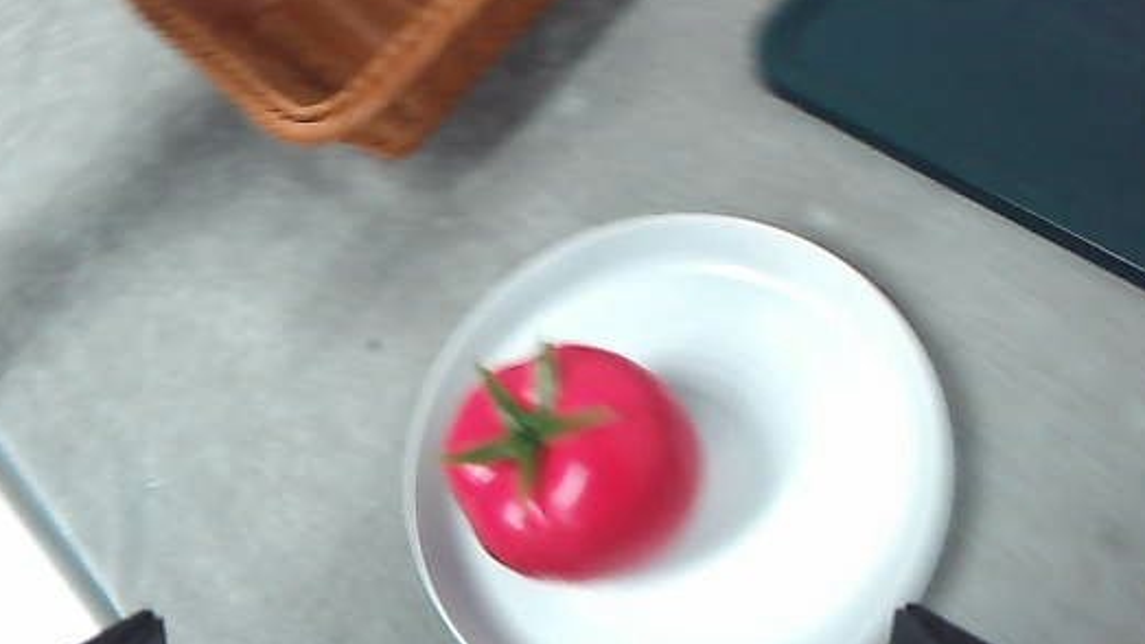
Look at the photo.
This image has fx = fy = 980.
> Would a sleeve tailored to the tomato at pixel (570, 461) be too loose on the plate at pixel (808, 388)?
No.
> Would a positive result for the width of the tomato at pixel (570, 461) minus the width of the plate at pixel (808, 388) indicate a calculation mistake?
Yes.
